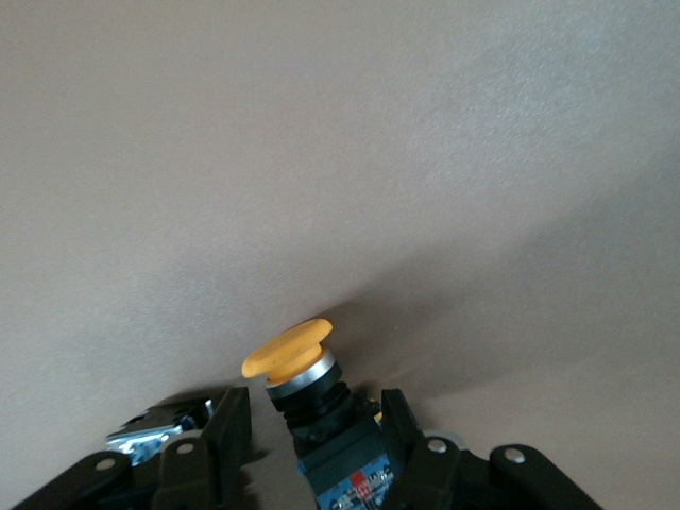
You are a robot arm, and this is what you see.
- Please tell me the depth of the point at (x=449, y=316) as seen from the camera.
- approximately 17.2 cm
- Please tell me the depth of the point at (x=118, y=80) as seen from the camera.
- approximately 18.0 cm
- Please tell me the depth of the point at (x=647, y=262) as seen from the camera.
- approximately 15.9 cm
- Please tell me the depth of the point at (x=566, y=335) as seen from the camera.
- approximately 16.6 cm
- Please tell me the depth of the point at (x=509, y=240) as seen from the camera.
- approximately 16.5 cm
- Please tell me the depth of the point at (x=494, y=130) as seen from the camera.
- approximately 16.1 cm
